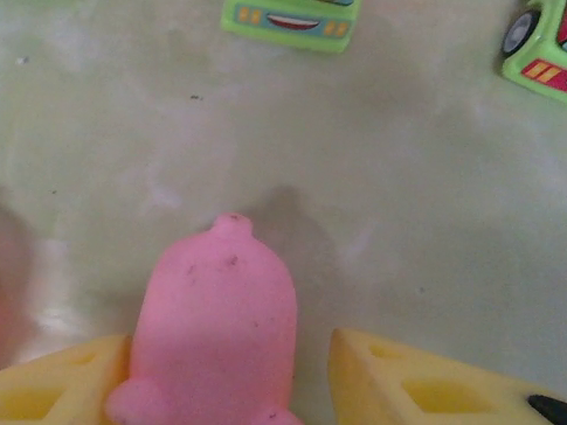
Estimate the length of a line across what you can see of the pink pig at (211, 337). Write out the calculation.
Actual span: about 2.9 cm
Endpoints: (133, 344), (295, 331)
Span in the image = sqrt((295 - 133)^2 + (344 - 331)^2) = 163 px
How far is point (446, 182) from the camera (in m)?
0.104
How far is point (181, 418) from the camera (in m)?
0.073
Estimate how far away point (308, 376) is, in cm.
9.9
